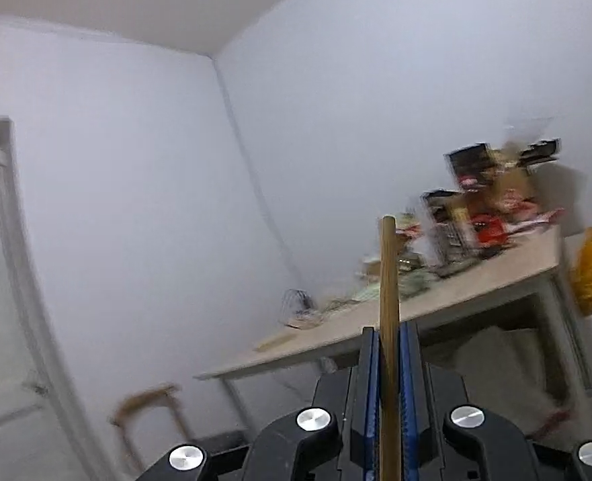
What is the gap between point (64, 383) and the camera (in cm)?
147.6

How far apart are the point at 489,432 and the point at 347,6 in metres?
2.748

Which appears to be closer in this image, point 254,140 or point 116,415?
point 116,415

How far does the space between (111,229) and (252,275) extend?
93.7 centimetres

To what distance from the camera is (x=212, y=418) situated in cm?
187.7

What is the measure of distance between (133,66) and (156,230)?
1.134 metres

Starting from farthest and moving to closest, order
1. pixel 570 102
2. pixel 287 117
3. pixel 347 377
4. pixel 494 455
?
pixel 287 117, pixel 570 102, pixel 347 377, pixel 494 455

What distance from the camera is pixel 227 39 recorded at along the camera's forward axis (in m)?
2.911

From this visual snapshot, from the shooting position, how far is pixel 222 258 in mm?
2400

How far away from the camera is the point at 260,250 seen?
266.2 centimetres

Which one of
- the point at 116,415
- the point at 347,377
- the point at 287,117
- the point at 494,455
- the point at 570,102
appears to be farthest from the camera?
the point at 287,117

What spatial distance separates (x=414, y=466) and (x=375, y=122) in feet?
7.834

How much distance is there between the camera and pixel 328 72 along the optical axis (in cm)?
245.7

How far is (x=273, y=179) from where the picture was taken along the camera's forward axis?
110.32 inches

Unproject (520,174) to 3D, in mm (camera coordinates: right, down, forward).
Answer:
(967, -295, 1597)

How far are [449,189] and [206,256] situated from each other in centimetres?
139.1

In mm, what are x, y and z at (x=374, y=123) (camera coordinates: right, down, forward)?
(441, -679, 2309)

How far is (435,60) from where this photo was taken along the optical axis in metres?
2.043

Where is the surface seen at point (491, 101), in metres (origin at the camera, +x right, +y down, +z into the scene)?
(0.989, -0.737, 1.889)

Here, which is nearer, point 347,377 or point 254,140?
point 347,377

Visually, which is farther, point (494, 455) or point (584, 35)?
point (584, 35)

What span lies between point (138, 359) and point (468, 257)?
57.39 inches

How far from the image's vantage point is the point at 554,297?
2.436 ft
